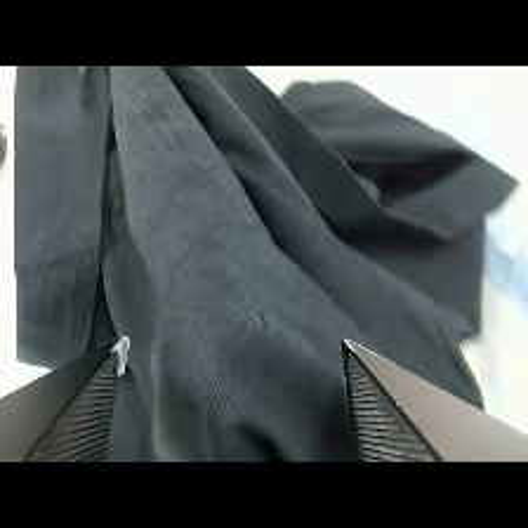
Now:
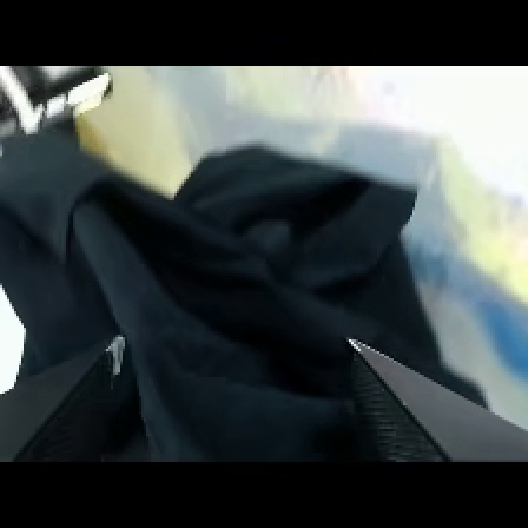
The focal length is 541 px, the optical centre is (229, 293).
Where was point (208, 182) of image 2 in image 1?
[297, 119]
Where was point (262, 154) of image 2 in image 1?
[360, 103]
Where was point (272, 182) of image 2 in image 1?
[370, 139]
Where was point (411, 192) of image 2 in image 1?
[516, 187]
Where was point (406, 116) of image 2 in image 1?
out of view
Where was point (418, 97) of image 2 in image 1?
out of view
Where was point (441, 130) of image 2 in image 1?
out of view
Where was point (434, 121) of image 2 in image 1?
out of view
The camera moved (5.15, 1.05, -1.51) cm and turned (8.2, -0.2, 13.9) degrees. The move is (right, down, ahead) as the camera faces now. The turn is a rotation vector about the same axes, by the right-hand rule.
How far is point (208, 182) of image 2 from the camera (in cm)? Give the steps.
In image 1: (297, 119)
Lens distortion: small
Without the rotation = (297, 119) rotated by (-8.2, 0.2, -13.9) degrees = (263, 190)
Parallax in x = 263 - 208 = 55 px
Pixels from centre = 263 - 229 = 34 px
Depth = (focal length · move right - pixels from centre · move ahead) / parallax = (541 · 5.15 - 34 · (-1.51)) / 55 = (2786.15 - (-51.34)) / 55 = 2837.49 / 55 = 51.6 cm
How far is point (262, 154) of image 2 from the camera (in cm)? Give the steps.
In image 1: (360, 103)
Lens distortion: small
Without the rotation = (360, 103) rotated by (-8.2, 0.2, -13.9) degrees = (318, 161)
Parallax in x = 318 - 262 = 56 px
Pixels from centre = 318 - 229 = 89 px
Depth = (focal length · move right - pixels from centre · move ahead) / parallax = (541 · 5.15 - 89 · (-1.51)) / 56 = (2786.15 - (-134.39)) / 56 = 2920.54 / 56 = 52.2 cm
